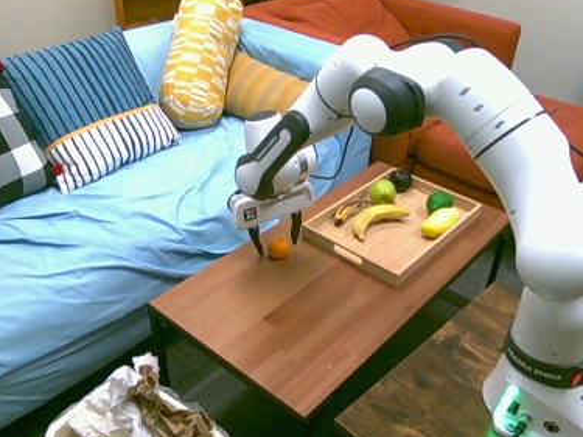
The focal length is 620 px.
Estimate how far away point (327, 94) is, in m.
1.02
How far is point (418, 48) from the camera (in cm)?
91.0
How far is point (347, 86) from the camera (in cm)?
98.8
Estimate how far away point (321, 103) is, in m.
1.04
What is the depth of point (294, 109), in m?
1.08
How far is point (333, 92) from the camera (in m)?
1.01
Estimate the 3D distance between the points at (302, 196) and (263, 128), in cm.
21.9
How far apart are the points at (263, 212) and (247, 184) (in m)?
0.20
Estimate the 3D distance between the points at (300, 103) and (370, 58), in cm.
16.5
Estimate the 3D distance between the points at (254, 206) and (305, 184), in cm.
12.7
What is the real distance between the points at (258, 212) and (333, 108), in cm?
41.7
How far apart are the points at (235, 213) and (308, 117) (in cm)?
37.5
